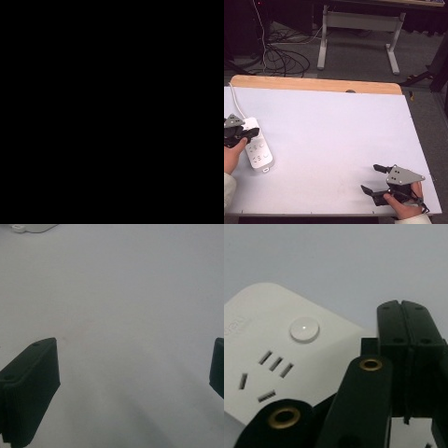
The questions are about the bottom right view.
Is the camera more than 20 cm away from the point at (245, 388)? no
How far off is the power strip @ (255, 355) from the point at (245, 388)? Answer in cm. Estimated: 1.6 cm.
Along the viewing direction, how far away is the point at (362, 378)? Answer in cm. It's about 7.0 cm away.
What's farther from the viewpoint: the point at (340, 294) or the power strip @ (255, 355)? Probably the point at (340, 294).
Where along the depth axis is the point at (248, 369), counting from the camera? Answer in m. The point at (248, 369) sits about 0.131 m away.
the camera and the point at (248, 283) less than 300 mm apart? yes
